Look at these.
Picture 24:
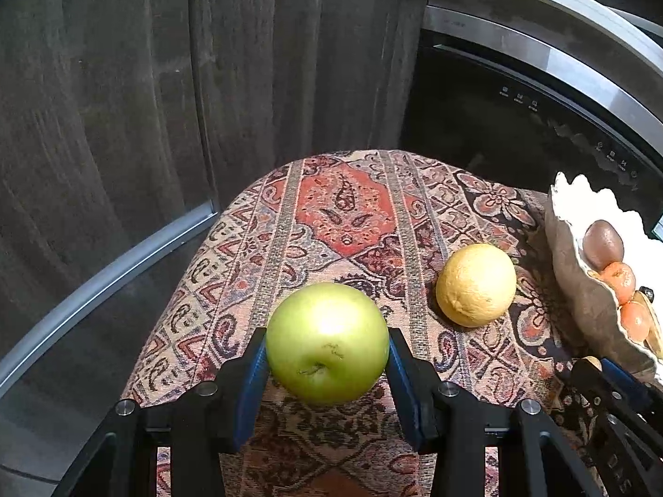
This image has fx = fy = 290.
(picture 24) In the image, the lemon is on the right.
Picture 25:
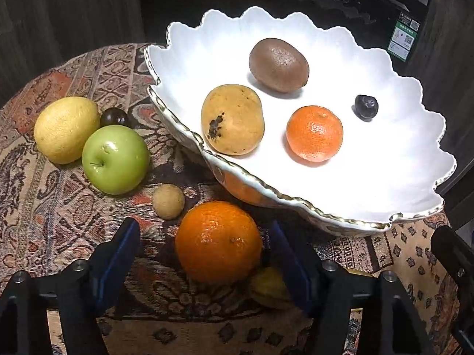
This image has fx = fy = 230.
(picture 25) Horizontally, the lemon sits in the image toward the left.
